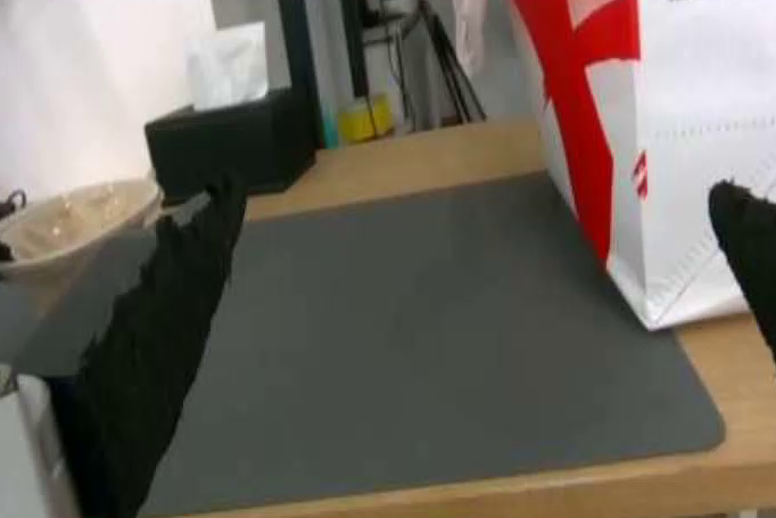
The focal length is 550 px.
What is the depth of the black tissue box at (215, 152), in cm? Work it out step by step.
True size ≈ 23.0 cm
Opposite edges: (153, 165), (313, 133)
Size in the image = √((313 - 153)² + (165 - 133)²) = 163 px
Distance from the camera = focal length · true size / size in the image = 550 · 23.0 / 163 = 77.6 cm
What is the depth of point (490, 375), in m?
0.365
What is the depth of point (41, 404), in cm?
7.0
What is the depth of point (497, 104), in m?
3.282
